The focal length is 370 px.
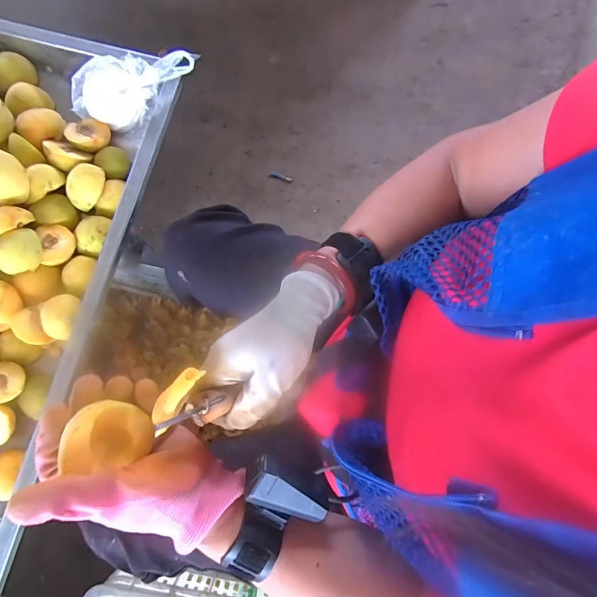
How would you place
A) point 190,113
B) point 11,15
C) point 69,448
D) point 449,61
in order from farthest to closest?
point 11,15, point 449,61, point 190,113, point 69,448

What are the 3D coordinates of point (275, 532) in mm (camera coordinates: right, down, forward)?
(-19, 183, 284)

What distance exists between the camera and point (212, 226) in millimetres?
471

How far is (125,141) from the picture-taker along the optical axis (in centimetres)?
59.3

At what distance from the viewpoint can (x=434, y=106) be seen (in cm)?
108.8

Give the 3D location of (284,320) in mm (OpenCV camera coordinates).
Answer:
(-12, 18, 284)

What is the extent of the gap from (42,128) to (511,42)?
4.698 ft

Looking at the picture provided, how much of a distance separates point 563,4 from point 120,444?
184.8 centimetres

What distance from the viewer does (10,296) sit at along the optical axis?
0.471 meters

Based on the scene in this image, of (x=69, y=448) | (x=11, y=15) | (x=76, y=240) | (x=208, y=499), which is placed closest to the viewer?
(x=69, y=448)

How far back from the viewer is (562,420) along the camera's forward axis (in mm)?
186

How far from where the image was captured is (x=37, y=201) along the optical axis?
49.9 centimetres

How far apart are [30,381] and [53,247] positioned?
0.184 m

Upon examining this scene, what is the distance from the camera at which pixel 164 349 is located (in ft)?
2.757

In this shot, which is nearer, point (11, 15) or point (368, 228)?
point (368, 228)

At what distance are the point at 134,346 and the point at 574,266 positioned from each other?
2.889 ft

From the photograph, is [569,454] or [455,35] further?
[455,35]

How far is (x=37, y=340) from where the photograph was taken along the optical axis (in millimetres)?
462

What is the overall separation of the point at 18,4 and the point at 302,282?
7.145ft

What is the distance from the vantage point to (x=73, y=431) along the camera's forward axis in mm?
237

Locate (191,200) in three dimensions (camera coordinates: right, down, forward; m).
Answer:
(-0.279, -0.250, 0.936)

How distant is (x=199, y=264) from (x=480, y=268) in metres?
0.330

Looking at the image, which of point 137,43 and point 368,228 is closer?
point 368,228
